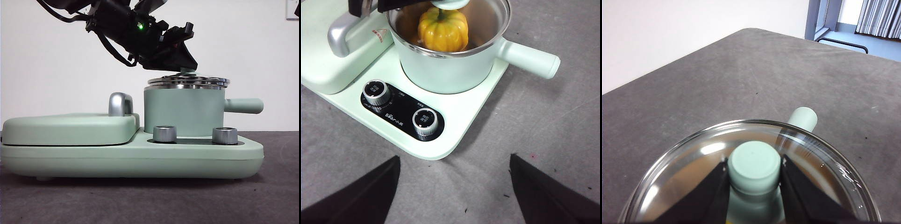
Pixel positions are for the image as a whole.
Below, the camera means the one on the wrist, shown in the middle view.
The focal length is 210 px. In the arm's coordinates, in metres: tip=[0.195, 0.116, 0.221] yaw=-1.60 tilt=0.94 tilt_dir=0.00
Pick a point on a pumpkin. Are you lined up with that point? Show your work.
Pumpkin: pixel (442, 28)
Where the gripper would land if lowered vertically: (458, 210)
Error right in the picture ≈ -0.022 m
Error up in the picture ≈ 0.229 m
Picture right, in the arm's axes = (cos(yaw), sin(yaw)) = (cos(-1.60), sin(-1.60)) = (-0.029, -1.000)
Picture up, in the arm's axes = (-sin(yaw), cos(yaw)) = (1.000, -0.029)
Move = error right × picture right + error up × picture up = -0.022 × (-0.029, -1.000) + 0.229 × (1.000, -0.029) = (0.230, 0.015) m
Target = tip + move = (0.195, 0.116) + (0.230, 0.015) = (0.425, 0.131) m
Distance to move = √(0.230² + 0.015²) = 0.230 m
Lined up (within 0.02 m)? 0.230 ≥ 0.02, so no
